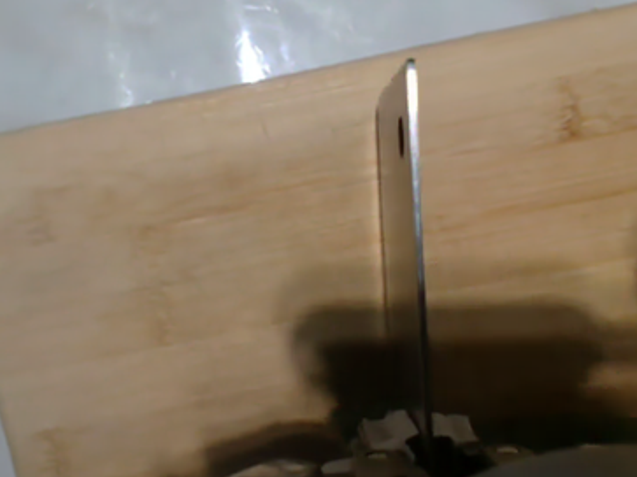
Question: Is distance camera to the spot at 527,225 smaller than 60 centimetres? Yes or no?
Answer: Yes.

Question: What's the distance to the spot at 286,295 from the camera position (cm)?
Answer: Approximately 25.6 centimetres.

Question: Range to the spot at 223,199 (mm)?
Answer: About 253 millimetres.

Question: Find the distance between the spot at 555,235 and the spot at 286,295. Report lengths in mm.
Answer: I get 88 millimetres.

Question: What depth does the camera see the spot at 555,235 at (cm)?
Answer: About 26.0 centimetres from the camera.

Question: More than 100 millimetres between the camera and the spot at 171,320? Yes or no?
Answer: Yes.

